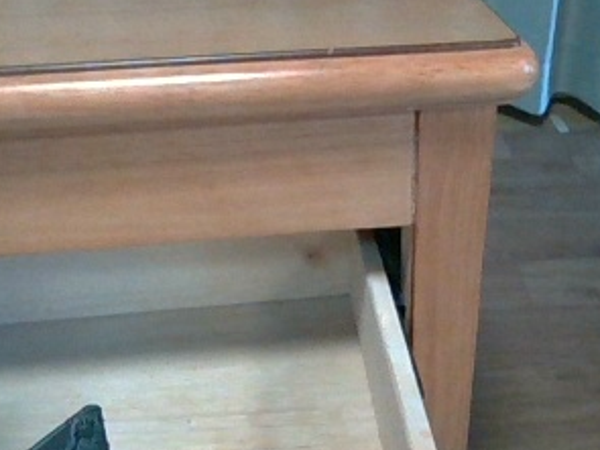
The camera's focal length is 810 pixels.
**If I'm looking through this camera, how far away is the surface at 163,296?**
The estimated depth of the surface at 163,296 from the camera is 52.5cm.

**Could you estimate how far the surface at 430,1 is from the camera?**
In camera coordinates, the surface at 430,1 has a depth of 41.8cm.

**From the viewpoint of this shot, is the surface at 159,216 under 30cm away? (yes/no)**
no

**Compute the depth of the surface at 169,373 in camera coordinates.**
The surface at 169,373 has a depth from the camera of 47.9cm.

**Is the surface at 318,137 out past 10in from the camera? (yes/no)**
yes

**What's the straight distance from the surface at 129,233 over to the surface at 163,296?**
The surface at 129,233 and the surface at 163,296 sit about 14.2cm from each other.

